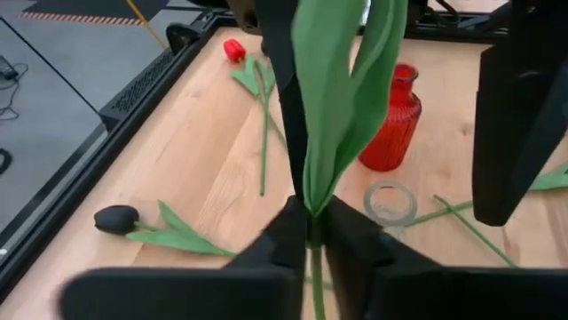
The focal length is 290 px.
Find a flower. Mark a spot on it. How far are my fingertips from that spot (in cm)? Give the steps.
Where the fingertips would meet: at (312, 213), depth ~ 11.0 cm
Flower: at (235, 52), depth ~ 51.2 cm
Forward = object depth - fingertip depth = 51.2 - 11.0 = 40.2 cm
Right of the fingertips ~ -10.0 cm
Down from the fingertips ~ -21.7 cm
Total distance = sqrt(forward**2 + right**2 + down**2) = sqrt(40.2**2 + (-10.0)**2 + (-21.7)**2) = 46.8 cm
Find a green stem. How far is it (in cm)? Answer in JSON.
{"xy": [438, 198], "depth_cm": 32.6}
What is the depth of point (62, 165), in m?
1.593
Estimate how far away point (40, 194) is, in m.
1.487
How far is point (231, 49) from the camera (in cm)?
51.5
